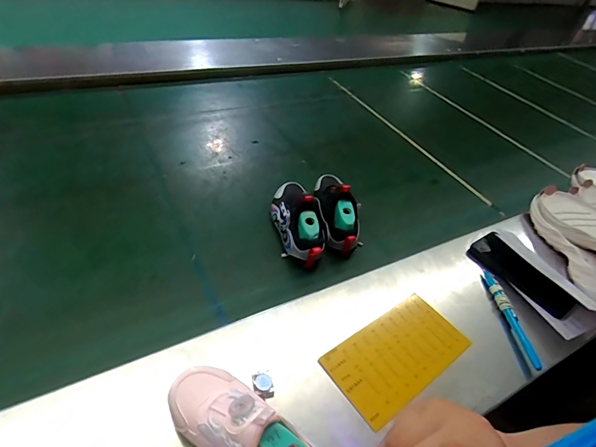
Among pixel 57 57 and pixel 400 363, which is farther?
pixel 57 57

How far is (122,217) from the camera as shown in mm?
628

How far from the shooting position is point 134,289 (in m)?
0.527

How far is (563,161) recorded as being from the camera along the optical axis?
1.184 m

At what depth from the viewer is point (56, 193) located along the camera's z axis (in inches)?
25.10

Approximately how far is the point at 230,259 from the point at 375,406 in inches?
12.11

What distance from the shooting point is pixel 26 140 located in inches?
27.40

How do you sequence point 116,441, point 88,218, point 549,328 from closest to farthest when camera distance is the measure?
point 116,441 < point 549,328 < point 88,218

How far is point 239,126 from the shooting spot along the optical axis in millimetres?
873

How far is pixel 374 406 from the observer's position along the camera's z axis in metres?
0.420

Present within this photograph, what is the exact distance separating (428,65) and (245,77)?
672 mm

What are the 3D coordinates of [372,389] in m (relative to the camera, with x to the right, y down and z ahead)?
(0.089, 0.198, 0.434)

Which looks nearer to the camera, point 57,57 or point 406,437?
point 406,437

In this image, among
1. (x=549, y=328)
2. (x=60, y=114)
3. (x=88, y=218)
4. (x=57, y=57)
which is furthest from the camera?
(x=57, y=57)

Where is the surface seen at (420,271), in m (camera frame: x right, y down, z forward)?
(0.200, 0.079, 0.594)

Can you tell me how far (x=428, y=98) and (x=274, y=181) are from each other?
0.690m

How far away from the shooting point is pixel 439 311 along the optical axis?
1.779ft

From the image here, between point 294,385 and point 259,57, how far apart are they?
0.994 metres

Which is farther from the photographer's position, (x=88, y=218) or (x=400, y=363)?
(x=88, y=218)

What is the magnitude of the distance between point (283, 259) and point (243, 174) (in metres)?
0.222

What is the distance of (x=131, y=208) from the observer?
0.643 m

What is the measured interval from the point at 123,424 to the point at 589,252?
0.729 meters

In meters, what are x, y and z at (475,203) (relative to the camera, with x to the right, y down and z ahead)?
(0.383, -0.044, 0.785)
